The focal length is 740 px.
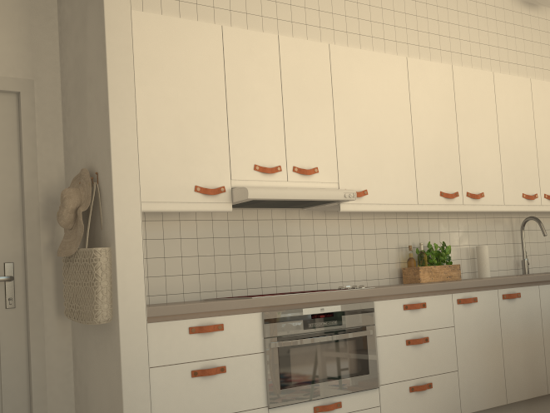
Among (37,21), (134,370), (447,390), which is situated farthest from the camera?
(447,390)

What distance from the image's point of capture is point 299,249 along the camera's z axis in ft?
14.2

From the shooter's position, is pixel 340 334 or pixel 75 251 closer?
pixel 75 251

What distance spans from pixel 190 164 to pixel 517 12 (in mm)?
2903

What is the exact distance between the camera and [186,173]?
3.62 metres

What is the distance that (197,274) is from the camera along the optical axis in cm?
396

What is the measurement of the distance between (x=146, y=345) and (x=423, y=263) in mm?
2117

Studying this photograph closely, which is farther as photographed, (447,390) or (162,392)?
(447,390)

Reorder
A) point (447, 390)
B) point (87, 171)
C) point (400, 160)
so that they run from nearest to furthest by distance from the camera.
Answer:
point (87, 171) < point (447, 390) < point (400, 160)

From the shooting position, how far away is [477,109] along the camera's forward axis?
15.8 feet

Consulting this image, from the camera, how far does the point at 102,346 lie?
3.22 meters

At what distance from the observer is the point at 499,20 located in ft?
16.7

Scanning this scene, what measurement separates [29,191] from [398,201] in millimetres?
2048

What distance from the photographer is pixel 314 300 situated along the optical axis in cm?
363

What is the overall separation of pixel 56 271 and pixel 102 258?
564 millimetres

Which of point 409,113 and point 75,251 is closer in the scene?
point 75,251

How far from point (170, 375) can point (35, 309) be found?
75cm

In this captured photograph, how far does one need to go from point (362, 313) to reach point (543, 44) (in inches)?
109

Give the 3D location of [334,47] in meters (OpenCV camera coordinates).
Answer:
(0.34, -0.91, 4.22)

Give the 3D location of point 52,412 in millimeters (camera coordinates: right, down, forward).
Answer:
(-1029, 954, 3478)

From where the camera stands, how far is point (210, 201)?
3.68m

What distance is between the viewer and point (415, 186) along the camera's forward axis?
175 inches

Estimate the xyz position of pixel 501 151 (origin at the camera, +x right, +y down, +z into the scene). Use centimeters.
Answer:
(153, -38, 492)
